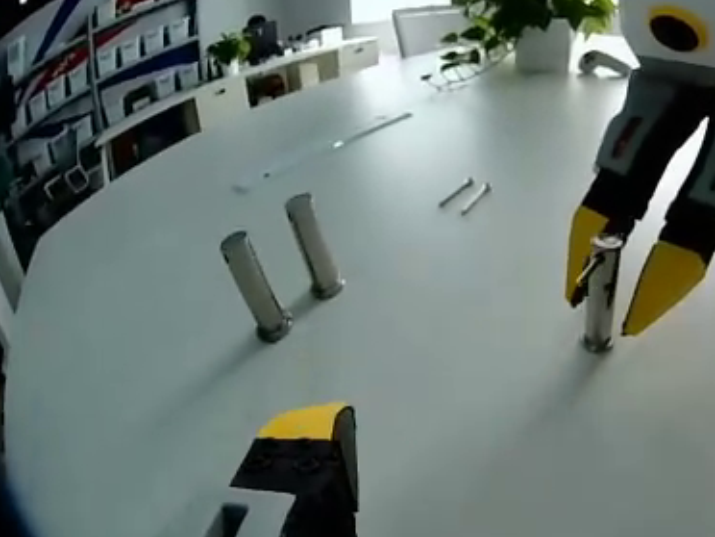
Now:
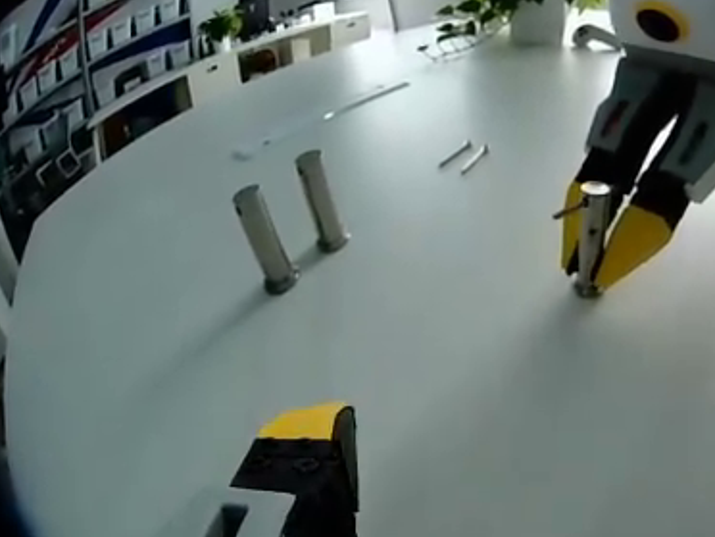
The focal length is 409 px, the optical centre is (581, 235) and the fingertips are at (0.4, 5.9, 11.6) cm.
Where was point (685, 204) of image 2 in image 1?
out of view
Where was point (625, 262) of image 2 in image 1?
[655, 306]
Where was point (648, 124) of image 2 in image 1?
[663, 143]
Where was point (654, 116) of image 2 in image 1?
[669, 134]
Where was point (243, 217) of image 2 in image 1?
[231, 265]
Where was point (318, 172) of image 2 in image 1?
[308, 216]
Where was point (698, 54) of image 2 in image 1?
out of view
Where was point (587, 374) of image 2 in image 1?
[597, 434]
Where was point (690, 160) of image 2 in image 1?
out of view
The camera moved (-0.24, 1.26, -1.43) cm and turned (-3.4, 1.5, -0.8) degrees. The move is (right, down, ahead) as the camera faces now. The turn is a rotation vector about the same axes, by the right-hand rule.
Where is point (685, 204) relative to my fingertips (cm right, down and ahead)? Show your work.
Same point in image 1: out of view, so can't triangulate
Depth: about 19.9 cm
Right of the camera = (x - centre x) * depth / focal length = (685 - 581) * 19.9 / 409 = 5.1 cm
Down from the camera = (y - centre y) * depth / focal length = (204 - 235) * 19.9 / 409 = -1.5 cm
Offset = (right, down, depth) - fingertips = (5.1, -1.5, 19.9) - (0.4, 5.9, 11.6) = (4.7, -7.4, 8.3) cm
Between the fingers? no
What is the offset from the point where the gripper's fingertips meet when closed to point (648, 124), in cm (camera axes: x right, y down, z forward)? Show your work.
Same point in image 1: (663, 143)
Lens distortion: too large to triangulate
Depth: about 22.5 cm
Right of the camera: about 3.9 cm
Down from the camera: about -6.3 cm
Offset = (right, down, depth) - fingertips = (3.9, -6.3, 22.5) - (0.4, 5.9, 11.6) = (3.5, -12.2, 10.9) cm
Between the fingers? no
